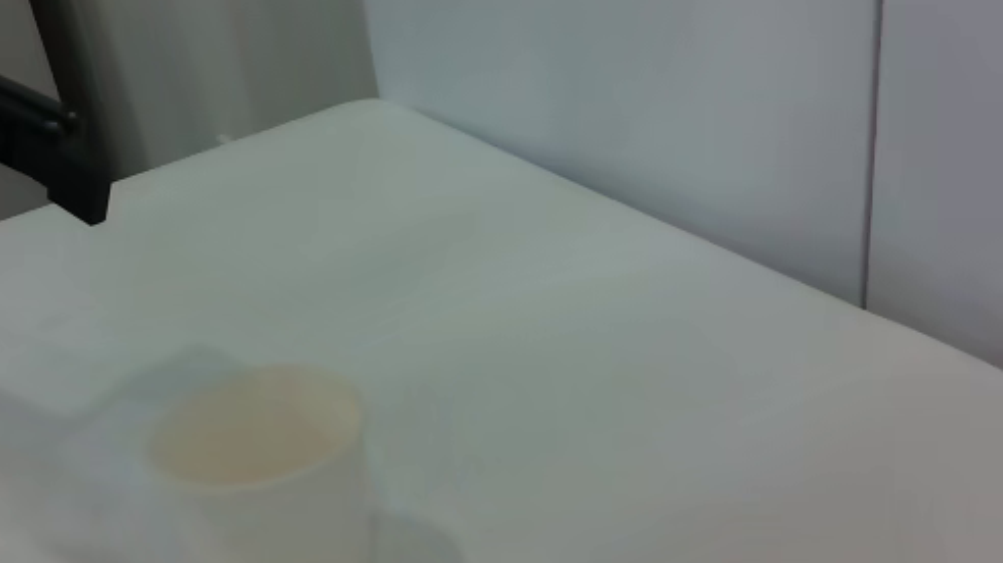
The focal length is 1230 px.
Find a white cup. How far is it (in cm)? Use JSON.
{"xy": [261, 453], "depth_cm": 43.9}
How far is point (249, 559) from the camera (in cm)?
39.0
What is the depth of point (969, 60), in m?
0.481
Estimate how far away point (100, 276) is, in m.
0.699
